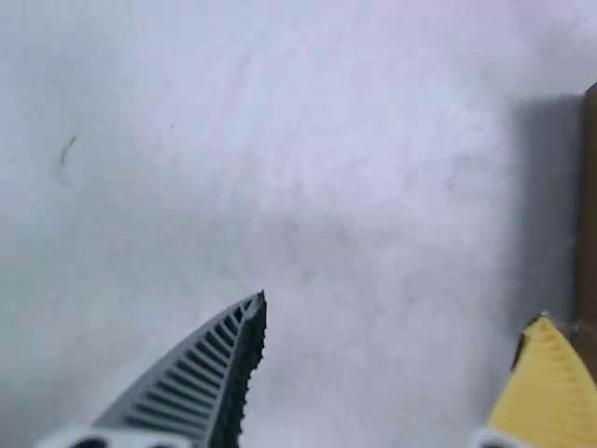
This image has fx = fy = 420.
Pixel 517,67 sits 0.22 m from the camera.
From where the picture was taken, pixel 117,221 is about 0.19 m away.
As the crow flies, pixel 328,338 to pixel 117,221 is 0.11 m.
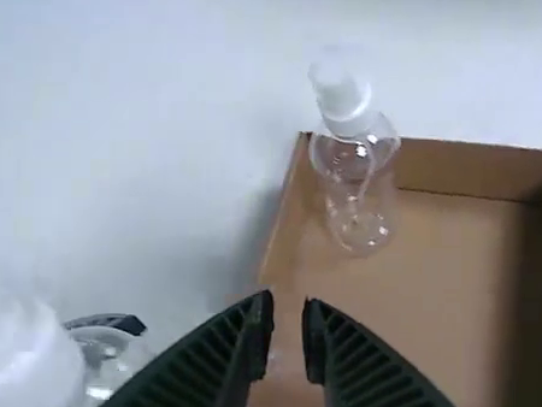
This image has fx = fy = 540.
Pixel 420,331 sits 0.29 m from the camera.
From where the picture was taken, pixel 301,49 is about 0.40 m away.
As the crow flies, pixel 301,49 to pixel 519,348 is 0.25 m.
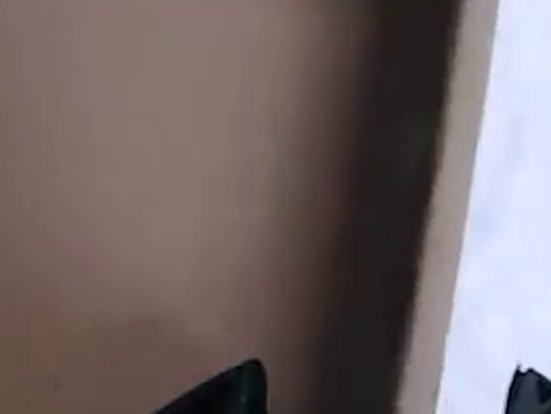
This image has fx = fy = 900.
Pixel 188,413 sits 0.12 m from the camera.
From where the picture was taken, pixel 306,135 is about 0.20 m away.
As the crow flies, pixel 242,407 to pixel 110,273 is 0.08 m.
